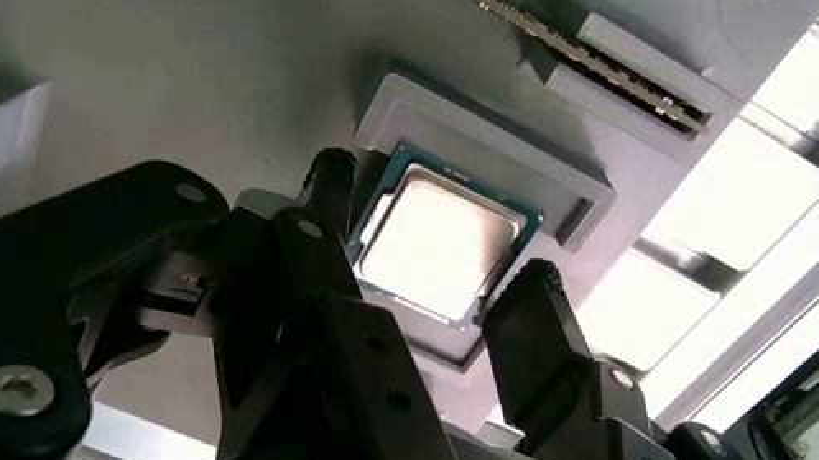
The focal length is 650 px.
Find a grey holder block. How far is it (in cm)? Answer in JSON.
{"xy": [434, 120], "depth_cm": 13.7}
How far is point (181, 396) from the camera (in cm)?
19.8
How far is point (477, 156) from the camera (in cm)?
14.2
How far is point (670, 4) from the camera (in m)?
0.13
